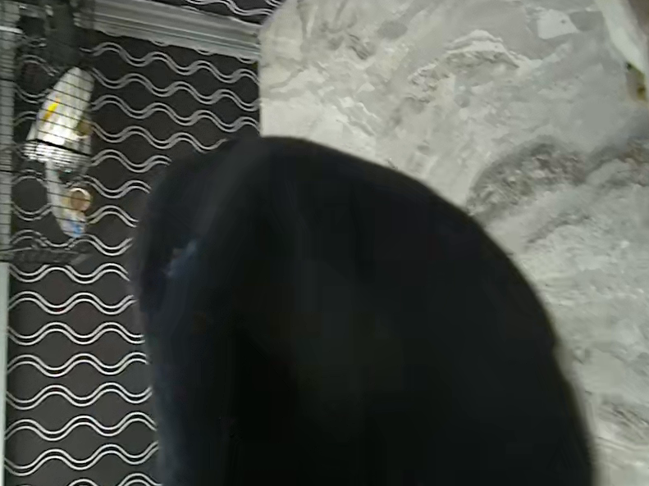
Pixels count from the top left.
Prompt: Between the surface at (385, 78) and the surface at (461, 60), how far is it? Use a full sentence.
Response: The segment joining the surface at (461, 60) and the surface at (385, 78) has a length of 10.4 centimetres.

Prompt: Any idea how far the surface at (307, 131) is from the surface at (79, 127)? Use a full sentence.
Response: The 3D distance between the surface at (307, 131) and the surface at (79, 127) comes to 29.9 centimetres.

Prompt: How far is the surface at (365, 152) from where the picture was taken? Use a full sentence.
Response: The camera's distance to the surface at (365, 152) comes out to 65.9 centimetres.

